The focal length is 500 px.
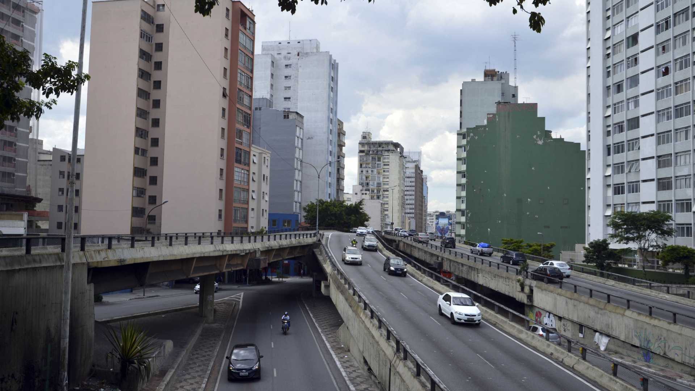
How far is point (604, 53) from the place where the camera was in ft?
226

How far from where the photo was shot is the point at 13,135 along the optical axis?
73938 millimetres

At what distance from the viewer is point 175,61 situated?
225 ft

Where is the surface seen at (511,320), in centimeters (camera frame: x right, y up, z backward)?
(907, -693, -2762)

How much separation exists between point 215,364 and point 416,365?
18580mm

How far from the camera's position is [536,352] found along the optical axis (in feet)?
74.5

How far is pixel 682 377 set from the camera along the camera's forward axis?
25.0 m

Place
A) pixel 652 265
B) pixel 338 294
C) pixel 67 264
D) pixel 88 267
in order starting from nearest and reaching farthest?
pixel 67 264, pixel 88 267, pixel 338 294, pixel 652 265

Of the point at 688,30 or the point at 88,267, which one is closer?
the point at 88,267

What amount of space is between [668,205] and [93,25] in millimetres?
75824

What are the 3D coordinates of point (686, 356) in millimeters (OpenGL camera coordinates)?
(17284, -8204, -25500)

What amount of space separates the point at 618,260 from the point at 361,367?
3789cm

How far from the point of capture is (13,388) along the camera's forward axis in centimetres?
1683

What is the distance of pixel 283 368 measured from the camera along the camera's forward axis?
3170cm

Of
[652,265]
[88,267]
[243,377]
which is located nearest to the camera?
[88,267]

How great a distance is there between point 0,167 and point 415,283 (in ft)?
209

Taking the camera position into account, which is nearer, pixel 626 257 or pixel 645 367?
pixel 645 367

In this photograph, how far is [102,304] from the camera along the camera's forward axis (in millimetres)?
58969

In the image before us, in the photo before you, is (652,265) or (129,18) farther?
(129,18)

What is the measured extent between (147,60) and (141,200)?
19517mm

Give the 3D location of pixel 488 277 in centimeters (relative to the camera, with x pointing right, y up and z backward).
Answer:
(1355, -784, -4806)

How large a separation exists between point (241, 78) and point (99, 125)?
2041 cm

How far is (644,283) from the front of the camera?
39750 millimetres
